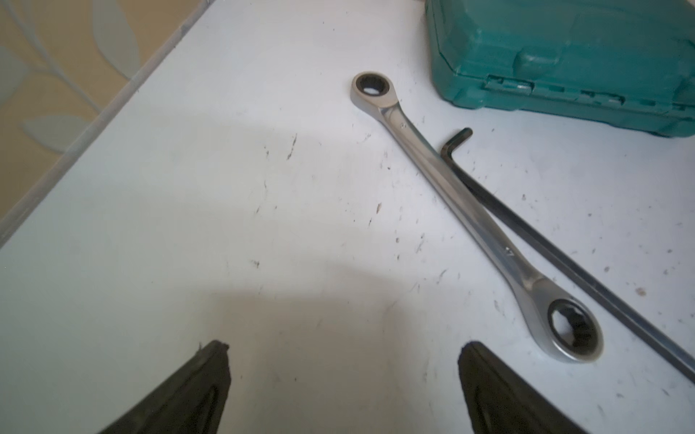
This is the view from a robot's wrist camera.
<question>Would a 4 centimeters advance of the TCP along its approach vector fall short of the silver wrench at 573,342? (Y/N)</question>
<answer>N.</answer>
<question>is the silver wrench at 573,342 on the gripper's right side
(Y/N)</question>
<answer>Y.</answer>
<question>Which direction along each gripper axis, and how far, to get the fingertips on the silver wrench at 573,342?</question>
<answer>12.3 centimeters right, then 2.9 centimeters down, then 2.5 centimeters forward.</answer>
